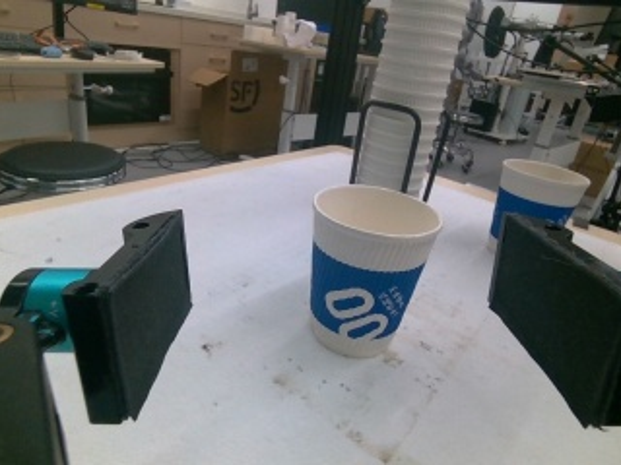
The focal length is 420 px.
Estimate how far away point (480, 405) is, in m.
0.244
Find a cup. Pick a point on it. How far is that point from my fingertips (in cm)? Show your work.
Where the fingertips would meet: pixel (338, 259), depth ≈ 11.4 cm
Cup: pixel (358, 324), depth ≈ 25.3 cm
Ahead = object depth − fingertip depth = 25.3 − 11.4 = 13.9 cm
Right of the fingertips ≈ 2.3 cm
Down from the fingertips ≈ 4.8 cm
Distance = √(ahead² + right² + down²) = √(13.9² + 2.3² + 4.8²) = 14.9 cm
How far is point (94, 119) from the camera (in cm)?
250.9
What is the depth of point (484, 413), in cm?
23.9
